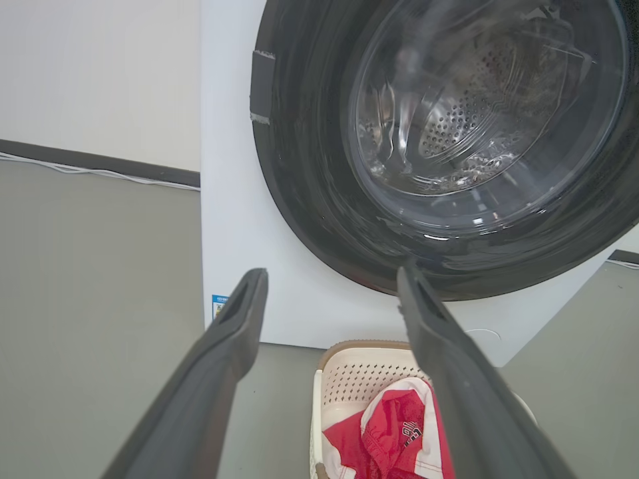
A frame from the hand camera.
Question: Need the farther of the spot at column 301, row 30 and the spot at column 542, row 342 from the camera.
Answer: The spot at column 542, row 342

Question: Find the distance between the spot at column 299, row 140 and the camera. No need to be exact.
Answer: 351 mm

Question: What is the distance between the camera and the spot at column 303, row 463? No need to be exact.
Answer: 467 mm

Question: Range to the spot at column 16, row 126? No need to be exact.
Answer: 971 mm

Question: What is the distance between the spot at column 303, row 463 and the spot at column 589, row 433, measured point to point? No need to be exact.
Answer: 580 mm

